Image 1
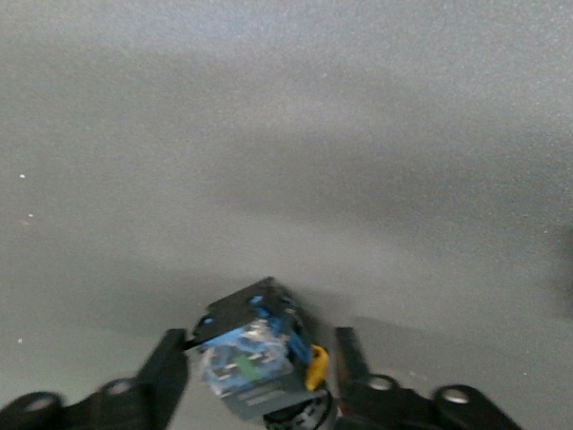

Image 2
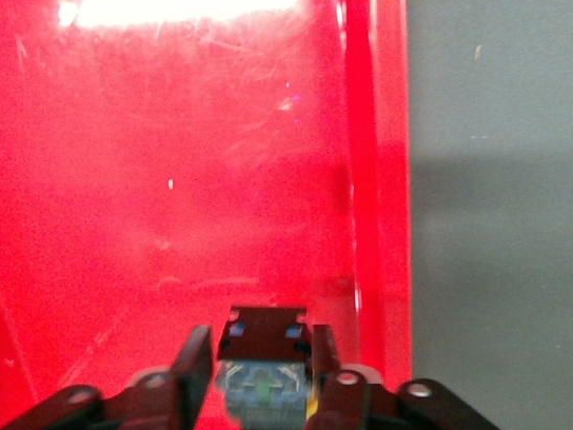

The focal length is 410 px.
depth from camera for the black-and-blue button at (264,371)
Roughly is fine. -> About 148 millimeters
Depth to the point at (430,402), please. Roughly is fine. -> About 104 millimeters
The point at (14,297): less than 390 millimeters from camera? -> Yes
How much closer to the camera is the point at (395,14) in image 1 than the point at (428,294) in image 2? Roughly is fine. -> 111 millimeters
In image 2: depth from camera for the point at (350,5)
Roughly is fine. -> About 183 millimeters
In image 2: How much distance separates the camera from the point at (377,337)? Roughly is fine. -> About 219 millimeters
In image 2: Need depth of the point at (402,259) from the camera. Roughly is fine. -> About 195 millimeters
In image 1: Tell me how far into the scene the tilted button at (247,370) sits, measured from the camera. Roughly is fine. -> About 139 millimeters
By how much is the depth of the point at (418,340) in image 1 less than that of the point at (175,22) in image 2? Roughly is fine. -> 30 millimeters
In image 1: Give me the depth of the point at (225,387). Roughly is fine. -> About 142 millimeters
